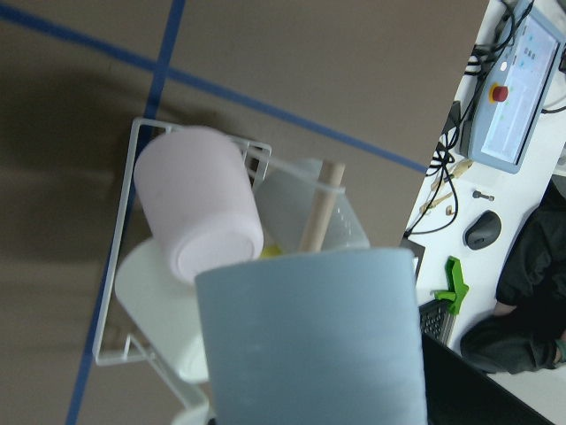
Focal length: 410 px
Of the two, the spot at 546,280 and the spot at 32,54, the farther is the spot at 546,280.
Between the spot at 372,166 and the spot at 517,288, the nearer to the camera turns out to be the spot at 372,166.
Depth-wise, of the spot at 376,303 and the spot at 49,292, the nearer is the spot at 376,303.
